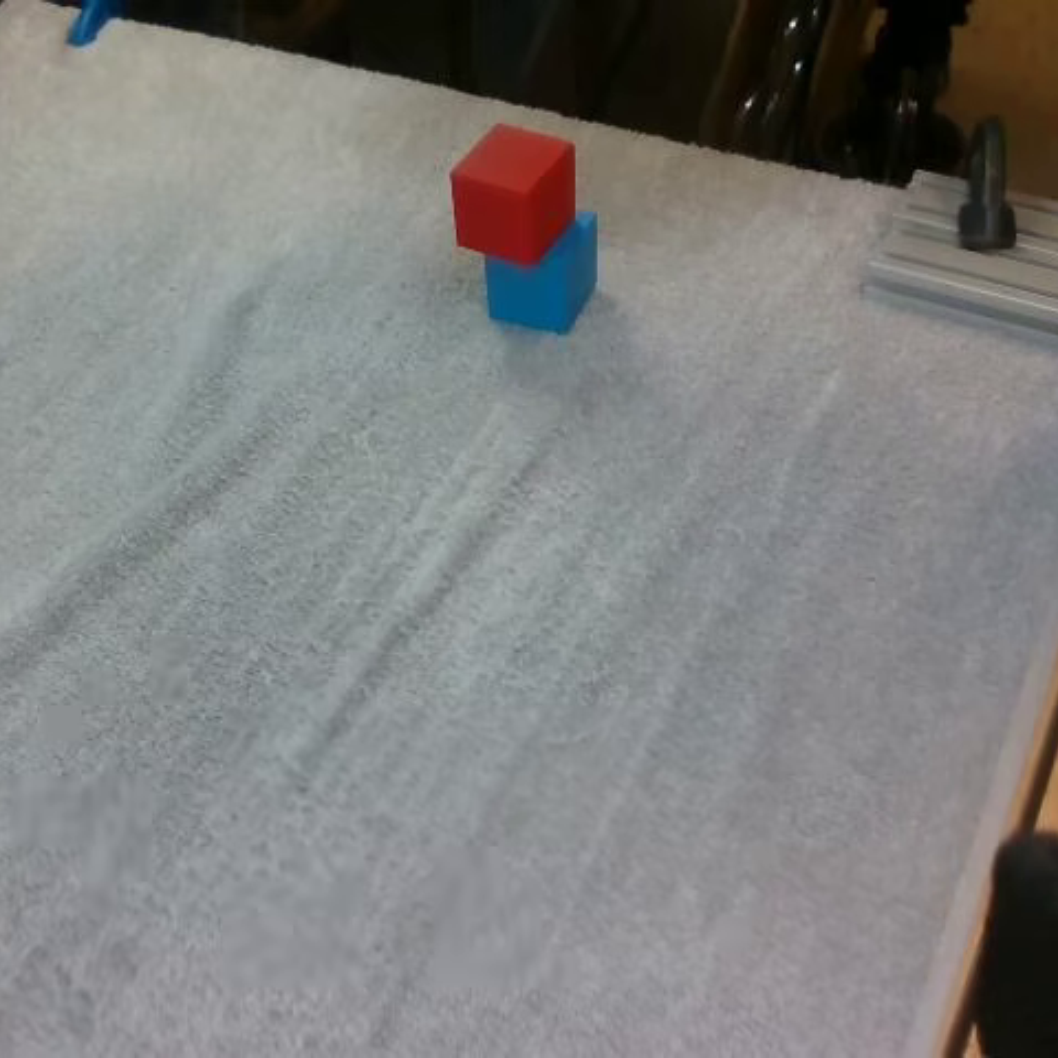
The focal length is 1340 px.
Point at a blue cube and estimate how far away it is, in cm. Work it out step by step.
Position in the image: (545, 270)
Edges: (486, 273), (596, 273)
Size in pixels = 596 - 486 = 110 px
True size ~ 4.9 cm
Depth = focal length * true size / size in pixels = 1340 * 4.9 / 110 = 59.7 cm
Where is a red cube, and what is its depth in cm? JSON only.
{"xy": [516, 192], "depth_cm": 53.5}
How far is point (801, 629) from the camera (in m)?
0.460
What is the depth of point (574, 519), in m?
0.507
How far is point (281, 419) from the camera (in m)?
0.565
